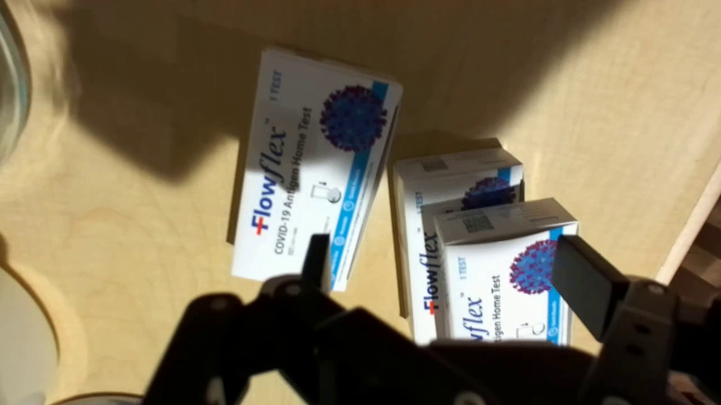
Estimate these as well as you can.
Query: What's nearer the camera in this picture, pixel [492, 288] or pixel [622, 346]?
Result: pixel [622, 346]
